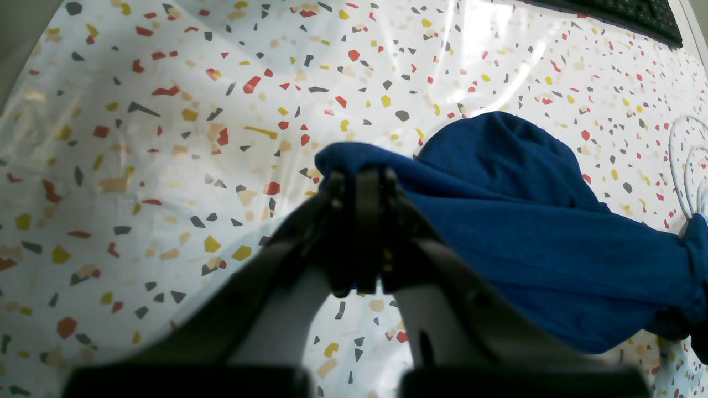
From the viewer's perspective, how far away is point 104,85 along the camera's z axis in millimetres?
247

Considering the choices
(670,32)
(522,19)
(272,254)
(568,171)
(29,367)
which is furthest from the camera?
(670,32)

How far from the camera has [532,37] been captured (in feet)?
1.279

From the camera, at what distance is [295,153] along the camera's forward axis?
27.2cm

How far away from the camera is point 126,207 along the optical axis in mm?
230

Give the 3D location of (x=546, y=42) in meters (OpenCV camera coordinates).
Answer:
(0.248, -0.212, 0.395)

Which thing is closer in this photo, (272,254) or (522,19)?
(272,254)

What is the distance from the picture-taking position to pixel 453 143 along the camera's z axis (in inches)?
12.10

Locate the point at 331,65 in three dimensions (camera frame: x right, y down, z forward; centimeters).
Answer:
(-2.8, -13.9, 30.5)

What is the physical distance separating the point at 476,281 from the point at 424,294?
0.015 m

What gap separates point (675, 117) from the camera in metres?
0.430

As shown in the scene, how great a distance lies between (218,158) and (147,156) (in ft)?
0.175

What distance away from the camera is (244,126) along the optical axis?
0.267 metres

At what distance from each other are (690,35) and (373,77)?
1.954 ft

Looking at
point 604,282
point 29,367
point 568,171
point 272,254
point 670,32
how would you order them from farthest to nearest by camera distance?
point 670,32, point 568,171, point 604,282, point 29,367, point 272,254

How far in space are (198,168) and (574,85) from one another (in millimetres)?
456

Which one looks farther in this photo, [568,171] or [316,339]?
[568,171]

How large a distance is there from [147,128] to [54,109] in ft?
0.223

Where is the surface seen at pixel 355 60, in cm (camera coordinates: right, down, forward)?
(-0.3, -14.8, 31.3)

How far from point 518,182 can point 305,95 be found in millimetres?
229

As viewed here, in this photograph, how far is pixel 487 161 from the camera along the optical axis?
30.9 centimetres

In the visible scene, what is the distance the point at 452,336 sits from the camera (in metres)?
0.062
